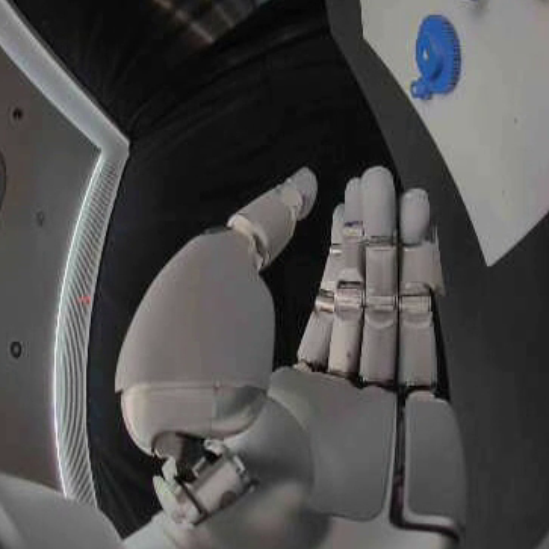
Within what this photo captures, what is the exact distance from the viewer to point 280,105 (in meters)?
0.938

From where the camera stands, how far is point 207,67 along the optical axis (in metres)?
1.101

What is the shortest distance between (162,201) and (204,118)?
0.503 meters

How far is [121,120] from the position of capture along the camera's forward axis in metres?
1.183

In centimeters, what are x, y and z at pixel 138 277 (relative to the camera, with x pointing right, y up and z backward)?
(-82.7, -2.9, -110.0)

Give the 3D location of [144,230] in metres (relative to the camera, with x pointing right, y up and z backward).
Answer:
(-0.824, 0.206, -1.142)

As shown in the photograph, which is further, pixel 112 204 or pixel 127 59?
pixel 112 204

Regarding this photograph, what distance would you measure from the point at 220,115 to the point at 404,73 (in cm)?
117.7

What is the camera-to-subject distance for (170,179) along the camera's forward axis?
1.130 meters

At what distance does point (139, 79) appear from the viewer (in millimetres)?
1002

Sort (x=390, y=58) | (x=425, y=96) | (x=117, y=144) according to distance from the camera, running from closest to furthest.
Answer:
(x=425, y=96) → (x=390, y=58) → (x=117, y=144)

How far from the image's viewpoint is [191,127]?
3.792ft

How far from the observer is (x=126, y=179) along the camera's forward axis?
4.363ft

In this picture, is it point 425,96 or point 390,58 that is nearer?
point 425,96

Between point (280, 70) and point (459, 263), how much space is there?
1.291m

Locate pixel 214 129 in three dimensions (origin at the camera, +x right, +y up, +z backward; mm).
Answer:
(-372, 688, -1078)

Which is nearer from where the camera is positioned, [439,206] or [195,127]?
[439,206]

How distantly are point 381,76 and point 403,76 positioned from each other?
0.096m

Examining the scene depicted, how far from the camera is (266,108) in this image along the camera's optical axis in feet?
3.187

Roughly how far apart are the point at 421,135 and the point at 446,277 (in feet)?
0.524

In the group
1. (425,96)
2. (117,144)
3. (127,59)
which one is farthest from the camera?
(117,144)

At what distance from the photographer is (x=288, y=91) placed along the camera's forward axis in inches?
36.78

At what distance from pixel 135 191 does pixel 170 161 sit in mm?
361
